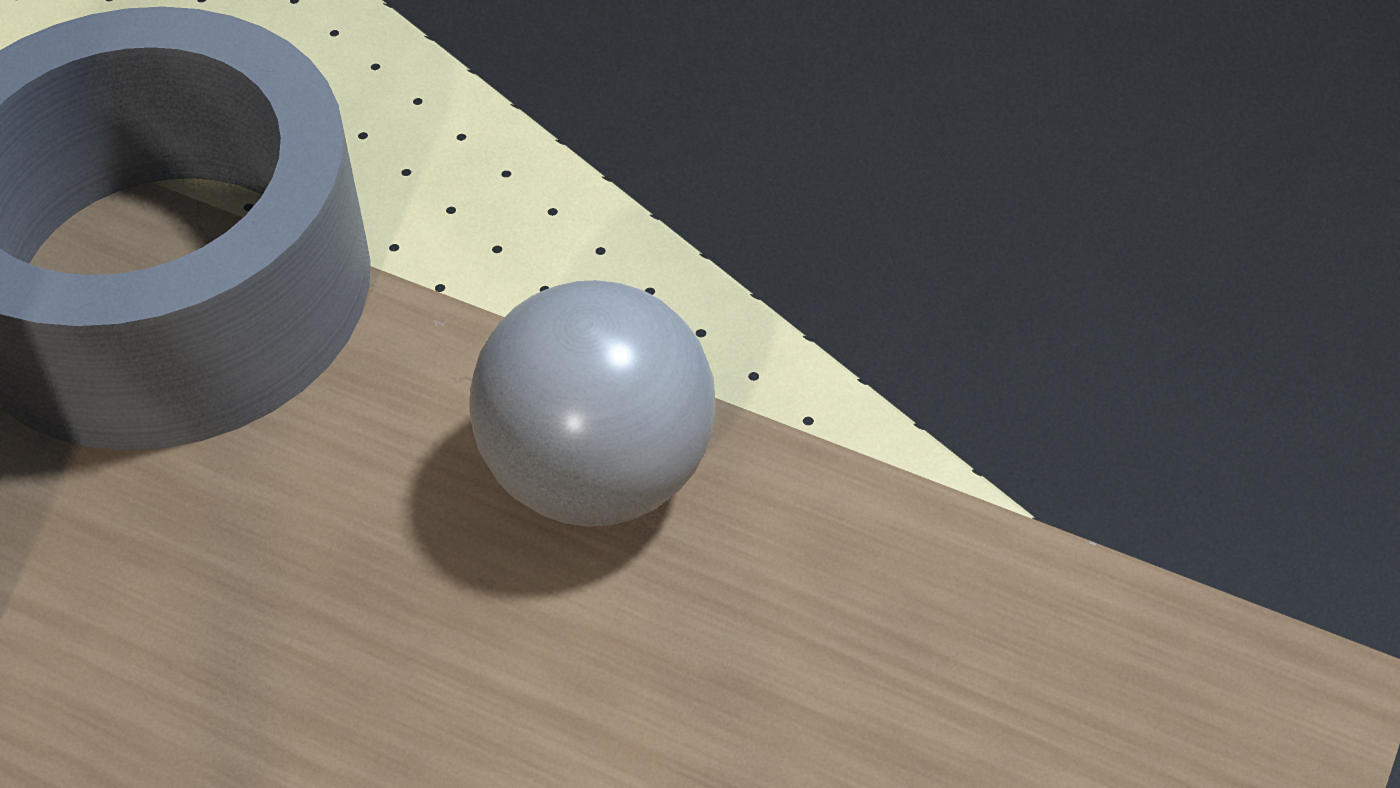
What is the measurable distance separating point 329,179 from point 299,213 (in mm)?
12

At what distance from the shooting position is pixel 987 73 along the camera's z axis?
186.6 cm

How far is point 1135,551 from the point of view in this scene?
5.091 feet

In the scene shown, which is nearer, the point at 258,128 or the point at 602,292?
the point at 602,292

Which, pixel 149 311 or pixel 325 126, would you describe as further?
pixel 325 126

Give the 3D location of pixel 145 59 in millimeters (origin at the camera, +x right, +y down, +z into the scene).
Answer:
(-141, -85, 525)

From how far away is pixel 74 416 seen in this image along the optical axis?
19.51 inches

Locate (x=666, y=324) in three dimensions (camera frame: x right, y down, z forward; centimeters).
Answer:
(-0.8, -1.6, 46.2)

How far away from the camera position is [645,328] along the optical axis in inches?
17.98

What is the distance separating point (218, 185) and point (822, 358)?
17.3cm

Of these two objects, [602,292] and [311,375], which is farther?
[311,375]

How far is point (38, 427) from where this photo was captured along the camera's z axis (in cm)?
50.6

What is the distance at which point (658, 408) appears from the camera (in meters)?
0.452

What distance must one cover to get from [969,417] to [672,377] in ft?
3.920

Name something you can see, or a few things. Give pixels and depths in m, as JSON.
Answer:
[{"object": "ball", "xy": [592, 403], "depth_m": 0.448}]

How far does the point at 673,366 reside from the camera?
0.456 metres

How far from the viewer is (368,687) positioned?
464 mm

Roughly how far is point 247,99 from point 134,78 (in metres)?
0.032
